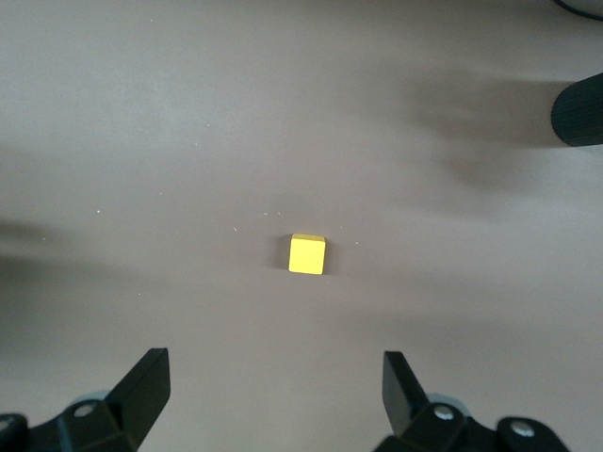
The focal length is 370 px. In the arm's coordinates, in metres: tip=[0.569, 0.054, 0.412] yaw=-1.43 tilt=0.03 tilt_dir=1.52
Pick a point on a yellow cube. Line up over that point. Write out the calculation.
Yellow cube: pixel (306, 258)
Where the gripper would land: (300, 240)
Gap right in the picture ≈ 0.009 m
Gap up in the picture ≈ -0.028 m
Picture right, in the arm's axes = (cos(yaw), sin(yaw)) = (cos(-1.43), sin(-1.43)) = (0.140, -0.990)
Picture up, in the arm's axes = (-sin(yaw), cos(yaw)) = (0.990, 0.140)
Move = gap right * picture right + gap up * picture up = 0.009 * (0.140, -0.990) + (-0.028) * (0.990, 0.140) = (-0.026, -0.013) m
Goal = tip + move = (0.569, 0.054) + (-0.026, -0.013) = (0.543, 0.041) m
Distance to move = sqrt((-0.026)^2 + (-0.013)^2) = 0.029 m
Lined up before moving (within 0.02 m)? 0.029 >= 0.02, so no
